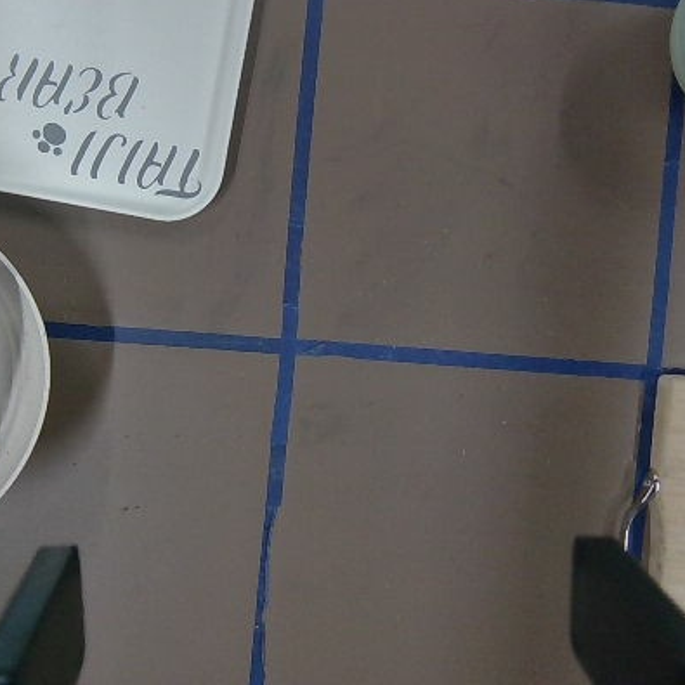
Is the gap between the fingertips and the plate located at (x=25, y=408) smaller than 30 inches? Reply YES or NO. YES
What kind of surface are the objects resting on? They are on a flat brown surface divided into sections by blue lines.
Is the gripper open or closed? The gripper is open, with its two dark fingers far apart.
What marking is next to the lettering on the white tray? There is a grey paw print next to the lettering.
